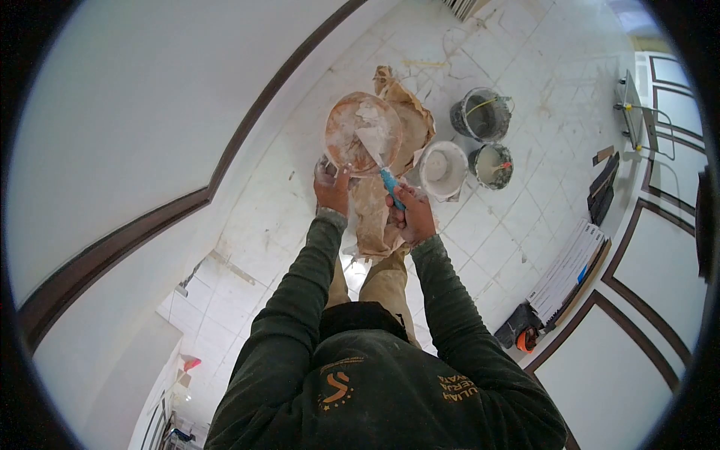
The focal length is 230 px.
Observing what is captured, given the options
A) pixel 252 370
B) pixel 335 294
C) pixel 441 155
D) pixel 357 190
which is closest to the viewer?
pixel 252 370

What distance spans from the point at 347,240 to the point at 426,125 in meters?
0.76

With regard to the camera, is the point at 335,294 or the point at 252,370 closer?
the point at 252,370

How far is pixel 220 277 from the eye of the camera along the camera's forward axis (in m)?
1.25

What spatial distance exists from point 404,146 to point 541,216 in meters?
1.24

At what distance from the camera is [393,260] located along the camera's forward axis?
1.08 m

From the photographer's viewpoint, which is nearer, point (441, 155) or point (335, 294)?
point (335, 294)

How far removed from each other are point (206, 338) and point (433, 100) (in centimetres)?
231.9

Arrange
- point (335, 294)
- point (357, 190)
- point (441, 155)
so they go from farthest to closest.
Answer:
point (441, 155) → point (357, 190) → point (335, 294)

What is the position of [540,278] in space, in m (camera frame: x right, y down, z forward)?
(1.464, 0.446, 1.429)

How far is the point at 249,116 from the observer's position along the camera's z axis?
572mm

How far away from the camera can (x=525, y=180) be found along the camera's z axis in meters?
1.16

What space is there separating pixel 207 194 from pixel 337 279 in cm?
51.9

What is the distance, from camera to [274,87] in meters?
0.57

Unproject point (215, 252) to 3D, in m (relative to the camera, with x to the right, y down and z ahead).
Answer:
(-0.872, 0.171, 1.190)

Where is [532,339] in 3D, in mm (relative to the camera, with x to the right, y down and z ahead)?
(1426, 959, 1357)

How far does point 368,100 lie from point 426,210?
0.839 feet

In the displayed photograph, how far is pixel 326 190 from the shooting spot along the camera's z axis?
42.3 cm

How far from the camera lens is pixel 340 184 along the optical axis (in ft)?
1.35

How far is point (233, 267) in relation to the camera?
123.8 centimetres

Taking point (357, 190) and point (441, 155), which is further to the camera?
point (441, 155)

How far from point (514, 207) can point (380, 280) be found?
101.2cm

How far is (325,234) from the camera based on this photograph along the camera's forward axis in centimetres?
40.6
